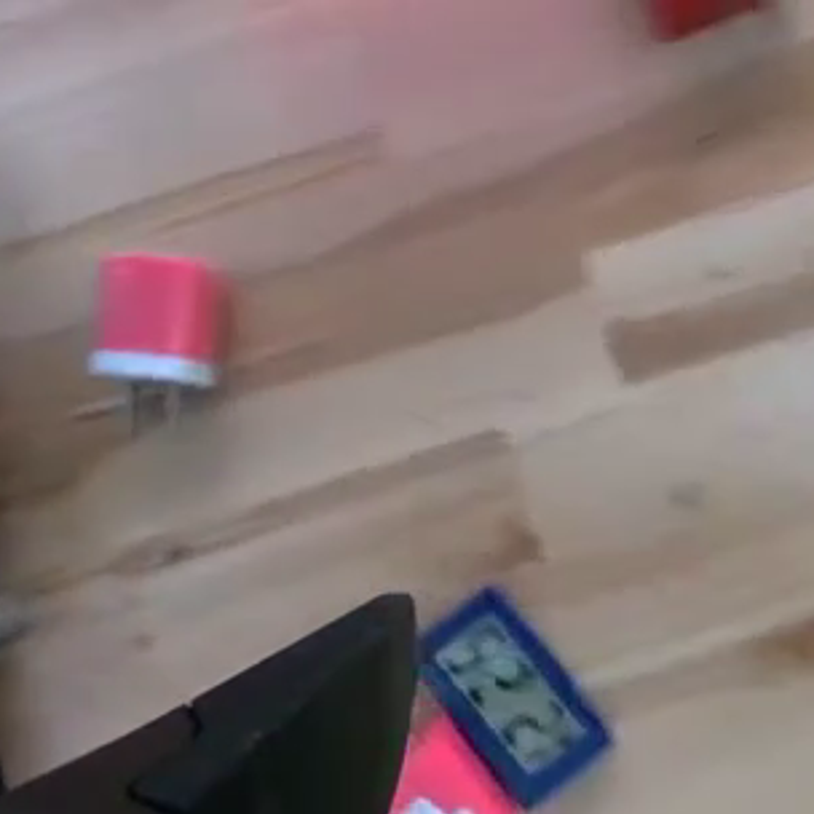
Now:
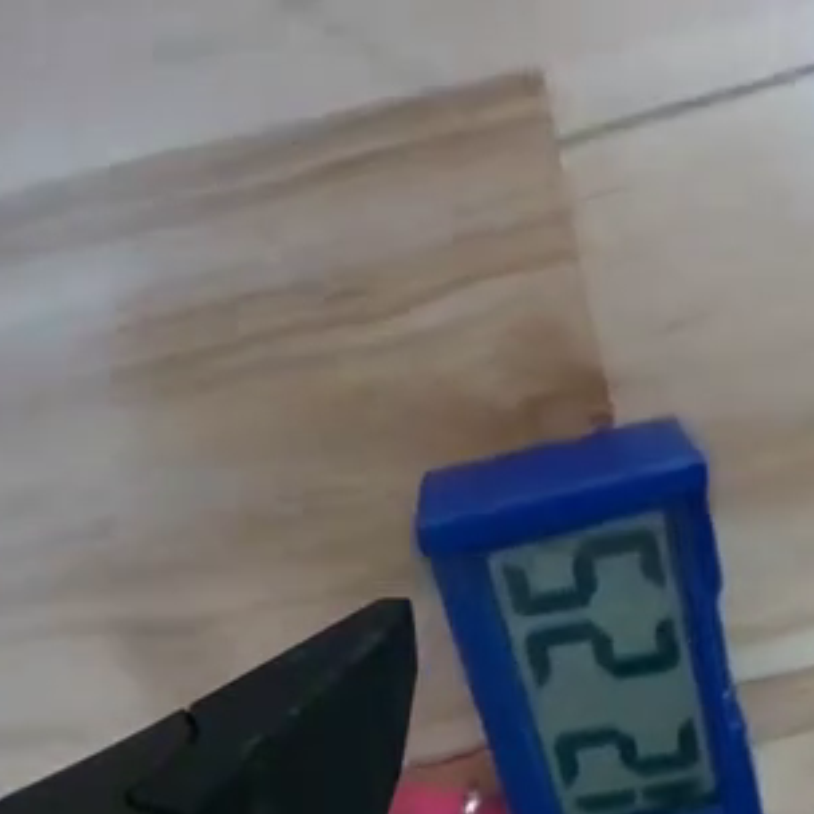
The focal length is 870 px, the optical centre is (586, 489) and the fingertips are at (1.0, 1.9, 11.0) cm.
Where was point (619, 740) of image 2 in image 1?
[531, 722]
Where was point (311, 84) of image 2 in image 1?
[417, 441]
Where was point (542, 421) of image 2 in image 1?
[507, 561]
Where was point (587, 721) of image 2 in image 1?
[510, 714]
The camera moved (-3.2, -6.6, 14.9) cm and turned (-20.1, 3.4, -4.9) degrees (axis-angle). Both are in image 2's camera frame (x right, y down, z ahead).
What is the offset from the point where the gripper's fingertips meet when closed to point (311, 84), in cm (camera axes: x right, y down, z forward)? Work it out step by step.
Same point in image 1: (417, 441)
Lens distortion: small
Corrected for the turn = (417, 441) rotated by (20.1, -3.4, 4.9) degrees = (364, 93)
Shift in x = 364 - 311 = 53 px
Pixels from centre = 364 - 586 = -222 px
Depth = (focal length × move right - pixels from centre × move ahead) / shift = (870 × (-3.2) - (-222) × 14.9) / 53 = (-2784 - (-3307.8)) / 53 = 523.8 / 53 = 9.9 cm
Right of the camera = (x - centre x) × depth / focal length = (311 - 586) × 9.9 / 870 = -3.1 cm
Down from the camera = (y - centre y) × depth / focal length = (84 - 489) × 9.9 / 870 = -4.6 cm
From the fingertips = (right, down, depth) - fingertips = (-3.1, -4.6, 9.9) - (1.0, 1.9, 11.0) = (-4.1, -6.5, -1.1) cm
If I closed now, would that point be between the fingertips? no
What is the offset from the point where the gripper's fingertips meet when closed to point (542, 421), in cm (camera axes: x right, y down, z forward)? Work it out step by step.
Same point in image 1: (507, 561)
Lens distortion: small
Corrected for the turn = (507, 561) rotated by (20.1, -3.4, 4.9) degrees = (458, 240)
Shift in y = 240 - 421 = -181 px
Pixels from centre = 240 - 489 = -249 px
Depth = (focal length × move down - pixels from centre × move ahead) / shift = (870 × (-6.6) - (-249) × 14.9) / (-181) = (-5742 - (-3710.1)) / (-181) = -2031.9 / (-181) = 11.2 cm
Right of the camera = (x - centre x) × depth / focal length = (542 - 586) × 11.2 / 870 = -0.6 cm
Down from the camera = (y - centre y) × depth / focal length = (421 - 489) × 11.2 / 870 = -0.9 cm
From the fingertips = (right, down, depth) - fingertips = (-0.6, -0.9, 11.2) - (1.0, 1.9, 11.0) = (-1.6, -2.8, 0.2) cm
If I closed now, would that point be between the fingertips? no
